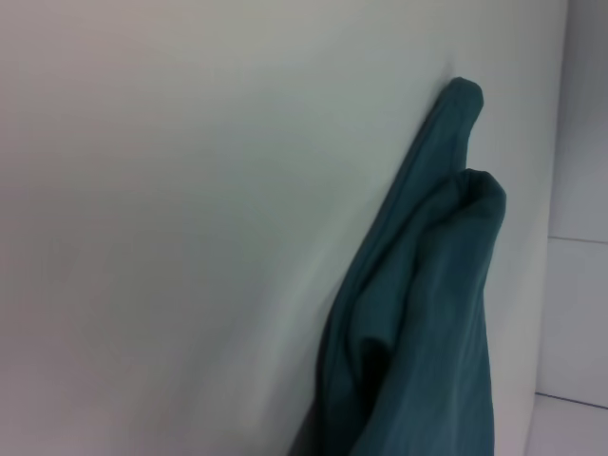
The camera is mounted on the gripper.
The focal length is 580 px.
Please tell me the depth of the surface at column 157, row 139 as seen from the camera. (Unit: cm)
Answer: roughly 10.6 cm
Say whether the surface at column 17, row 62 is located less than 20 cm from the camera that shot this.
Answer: yes
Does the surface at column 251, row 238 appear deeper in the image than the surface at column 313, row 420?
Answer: no
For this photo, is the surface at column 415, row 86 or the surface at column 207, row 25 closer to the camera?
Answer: the surface at column 207, row 25
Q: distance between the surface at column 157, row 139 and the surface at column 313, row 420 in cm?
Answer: roughly 11.4 cm
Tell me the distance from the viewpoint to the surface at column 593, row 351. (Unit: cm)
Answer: roughly 102.4 cm
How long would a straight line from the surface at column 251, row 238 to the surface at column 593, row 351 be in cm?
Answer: roughly 105.3 cm
